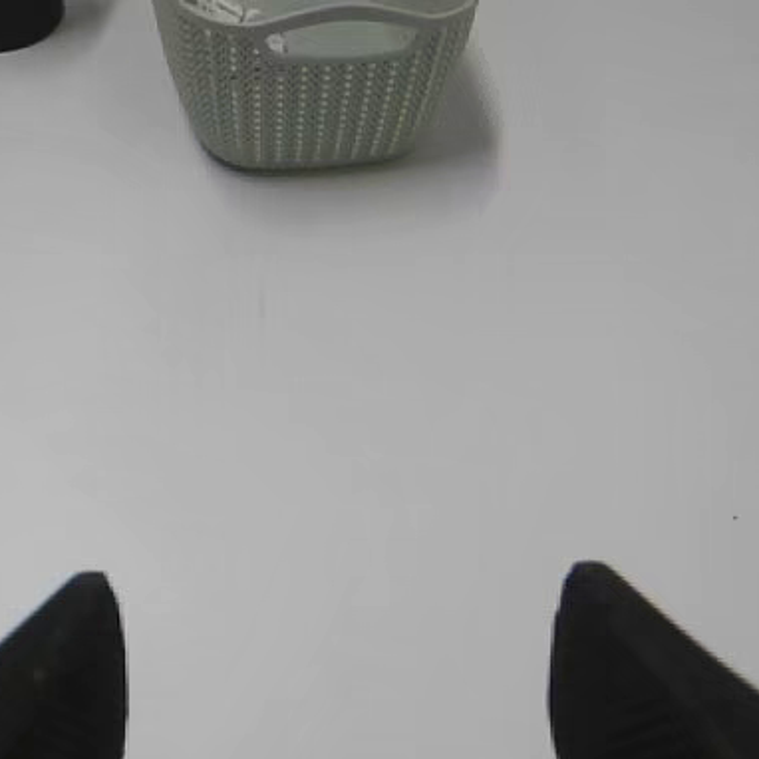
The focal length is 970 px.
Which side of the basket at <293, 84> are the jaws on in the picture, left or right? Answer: Right.
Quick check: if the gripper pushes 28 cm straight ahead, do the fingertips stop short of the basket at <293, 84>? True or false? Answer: True.
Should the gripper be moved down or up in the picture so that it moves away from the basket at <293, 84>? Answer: Down.
